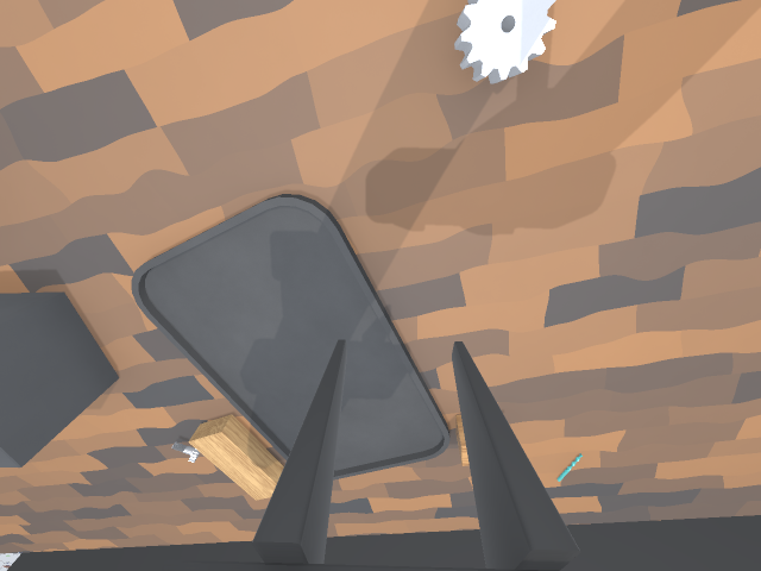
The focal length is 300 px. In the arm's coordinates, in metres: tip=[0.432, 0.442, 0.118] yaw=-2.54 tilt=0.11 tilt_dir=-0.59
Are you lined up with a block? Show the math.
Block: pixel (238, 456)
Spot straight below the gripper: (400, 253)
Error right in the image: about -0.166 m
Error up in the image: about -0.233 m
Image right, in the arm's axes = (cos(yaw), sin(yaw)) = (cos(-2.54), sin(-2.54)) = (-0.824, -0.566)
Image up, in the arm's axes = (-sin(yaw), cos(yaw)) = (0.566, -0.824)
Move = error right * image right + error up * image up = -0.166 * (-0.824, -0.566) + (-0.233) * (0.566, -0.824) = (0.005, 0.286) m
Target = tip + move = (0.432, 0.442) + (0.005, 0.286) = (0.437, 0.728) m
Length of the move = sqrt(0.005^2 + 0.286^2) = 0.286 m
Lined up (within 0.02 m)? 0.286 >= 0.02, so no
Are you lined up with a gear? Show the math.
Gear: pixel (500, 44)
Spot straight below the gripper: (400, 253)
Error right in the image: about 0.045 m
Error up in the image: about 0.122 m
Image right, in the arm's axes = (cos(yaw), sin(yaw)) = (cos(-2.54), sin(-2.54)) = (-0.824, -0.566)
Image up, in the arm's axes = (-sin(yaw), cos(yaw)) = (0.566, -0.824)
Move = error right * image right + error up * image up = 0.045 * (-0.824, -0.566) + 0.122 * (0.566, -0.824) = (0.032, -0.126) m
Target = tip + move = (0.432, 0.442) + (0.032, -0.126) = (0.464, 0.316) m
Length of the move = sqrt(0.032^2 + (-0.126)^2) = 0.130 m
Lined up (within 0.02 m)? 0.130 >= 0.02, so no
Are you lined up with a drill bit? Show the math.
Drill bit: pixel (568, 468)
Spot straight below the gripper: (400, 253)
Error right in the image: about 0.199 m
Error up in the image: about -0.251 m
Image right, in the arm's axes = (cos(yaw), sin(yaw)) = (cos(-2.54), sin(-2.54)) = (-0.824, -0.566)
Image up, in the arm's axes = (-sin(yaw), cos(yaw)) = (0.566, -0.824)
Move = error right * image right + error up * image up = 0.199 * (-0.824, -0.566) + (-0.251) * (0.566, -0.824) = (-0.306, 0.094) m
Target = tip + move = (0.432, 0.442) + (-0.306, 0.094) = (0.126, 0.536) m
Length of the move = sqrt((-0.306)^2 + 0.094^2) = 0.320 m
Lined up (within 0.02 m)? 0.320 >= 0.02, so no
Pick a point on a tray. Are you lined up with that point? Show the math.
Tray: pixel (284, 331)
Spot straight below the gripper: (400, 253)
Error right in the image: about -0.100 m
Error up in the image: about -0.076 m
Image right, in the arm's axes = (cos(yaw), sin(yaw)) = (cos(-2.54), sin(-2.54)) = (-0.824, -0.566)
Image up, in the arm's axes = (-sin(yaw), cos(yaw)) = (0.566, -0.824)
Move = error right * image right + error up * image up = -0.100 * (-0.824, -0.566) + (-0.076) * (0.566, -0.824) = (0.039, 0.119) m
Target = tip + move = (0.432, 0.442) + (0.039, 0.119) = (0.471, 0.561) m
Length of the move = sqrt(0.039^2 + 0.119^2) = 0.125 m
Lined up (within 0.02 m)? 0.125 >= 0.02, so no
